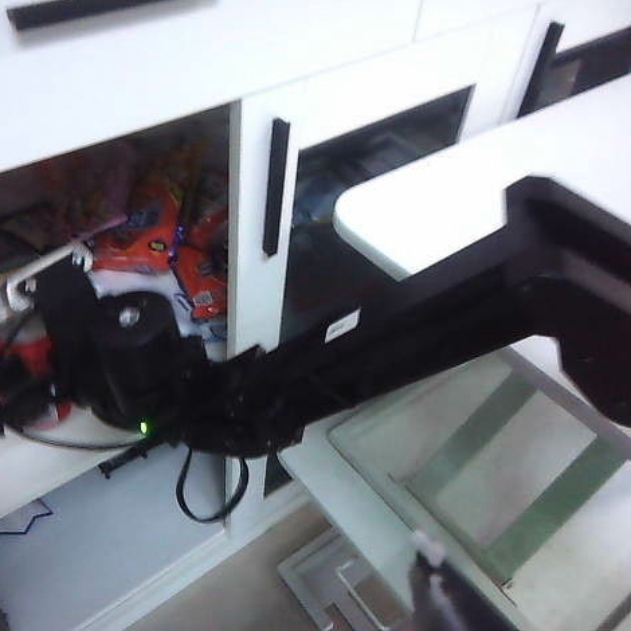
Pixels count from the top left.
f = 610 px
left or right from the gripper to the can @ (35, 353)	left
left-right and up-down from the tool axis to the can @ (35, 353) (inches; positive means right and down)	-6.1, 7.5
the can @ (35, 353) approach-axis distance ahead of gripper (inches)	13.7
